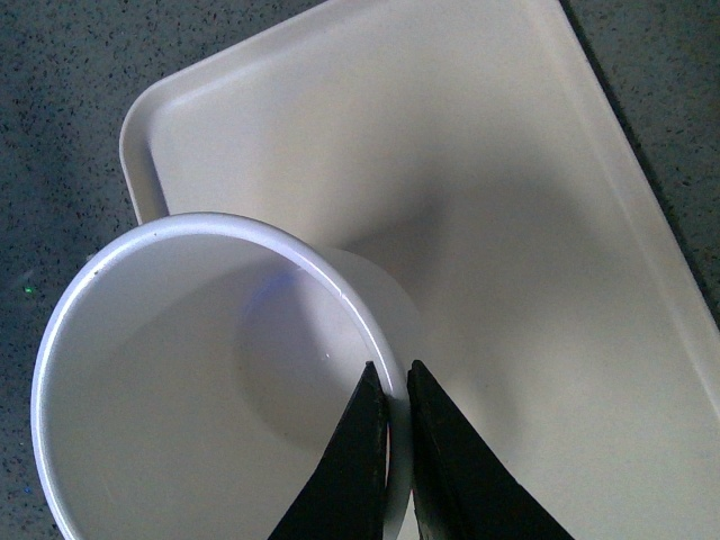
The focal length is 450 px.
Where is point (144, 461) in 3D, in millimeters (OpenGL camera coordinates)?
(-59, -51, -122)

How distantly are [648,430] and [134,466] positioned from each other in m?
0.190

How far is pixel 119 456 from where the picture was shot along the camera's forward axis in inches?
4.59

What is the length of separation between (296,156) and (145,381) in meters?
0.125

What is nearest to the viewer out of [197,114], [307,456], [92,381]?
[92,381]

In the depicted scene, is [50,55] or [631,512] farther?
[50,55]

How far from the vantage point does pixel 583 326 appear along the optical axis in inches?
7.44

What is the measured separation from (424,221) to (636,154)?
96mm

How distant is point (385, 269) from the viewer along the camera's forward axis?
20.3 centimetres

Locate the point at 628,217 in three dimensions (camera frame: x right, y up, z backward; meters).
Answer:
(0.114, 0.025, -0.190)

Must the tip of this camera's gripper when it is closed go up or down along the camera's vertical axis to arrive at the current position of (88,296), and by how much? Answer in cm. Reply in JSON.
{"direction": "up", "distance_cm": 1.8}

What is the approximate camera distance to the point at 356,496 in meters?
0.062

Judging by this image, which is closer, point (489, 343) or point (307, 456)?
point (307, 456)

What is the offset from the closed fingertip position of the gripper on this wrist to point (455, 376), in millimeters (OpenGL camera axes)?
(33, -21, -93)

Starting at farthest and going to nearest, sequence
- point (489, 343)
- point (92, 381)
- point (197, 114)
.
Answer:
point (197, 114) → point (489, 343) → point (92, 381)

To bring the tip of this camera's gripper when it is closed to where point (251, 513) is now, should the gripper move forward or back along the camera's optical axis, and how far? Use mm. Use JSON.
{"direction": "forward", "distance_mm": 34}

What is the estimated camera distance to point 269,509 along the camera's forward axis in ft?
0.453

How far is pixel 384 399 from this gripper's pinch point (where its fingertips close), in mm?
15

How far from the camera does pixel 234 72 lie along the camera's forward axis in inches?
8.60

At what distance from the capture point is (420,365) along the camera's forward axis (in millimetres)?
96

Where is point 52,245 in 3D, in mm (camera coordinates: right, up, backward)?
(-158, 15, -228)

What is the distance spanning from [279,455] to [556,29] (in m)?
0.214

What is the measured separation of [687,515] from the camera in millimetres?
178

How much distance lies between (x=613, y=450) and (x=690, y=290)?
7.3 centimetres

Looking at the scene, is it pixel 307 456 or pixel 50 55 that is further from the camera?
pixel 50 55

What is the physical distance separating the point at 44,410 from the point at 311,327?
0.300 feet

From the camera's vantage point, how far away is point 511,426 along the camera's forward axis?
18.9cm
